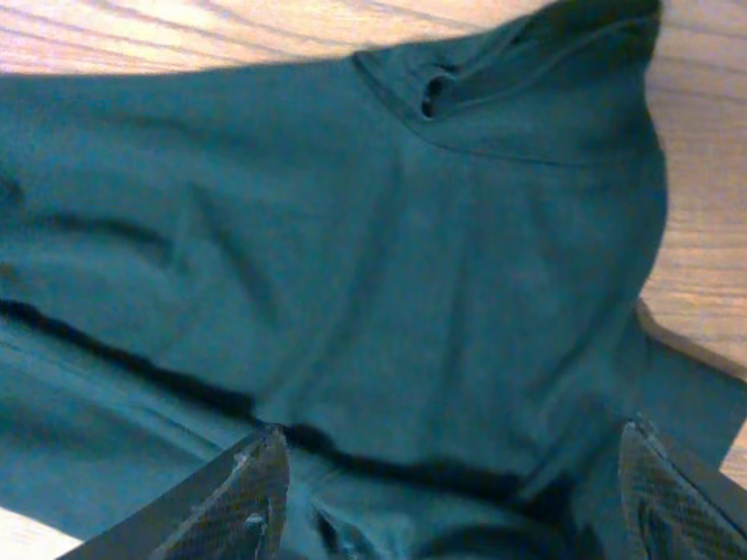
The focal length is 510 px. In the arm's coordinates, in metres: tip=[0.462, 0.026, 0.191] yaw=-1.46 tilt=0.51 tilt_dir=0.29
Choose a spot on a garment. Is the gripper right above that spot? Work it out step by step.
Garment: pixel (324, 248)
Spot straight below the gripper: (485, 363)
Gap right in the picture ≈ -0.097 m
Gap up in the picture ≈ 0.067 m
Picture right, in the arm's axes = (cos(yaw), sin(yaw)) = (cos(-1.46), sin(-1.46)) = (0.111, -0.994)
Picture up, in the arm's axes = (-sin(yaw), cos(yaw)) = (0.994, 0.111)
Move = gap right × picture right + gap up × picture up = -0.097 × (0.111, -0.994) + 0.067 × (0.994, 0.111) = (0.056, 0.104) m
Target = tip + move = (0.462, 0.026) + (0.056, 0.104) = (0.518, 0.130) m
Length of the move = √(0.056² + 0.104²) = 0.118 m
Lined up (within 0.02 m)? 0.118 ≥ 0.02, so no
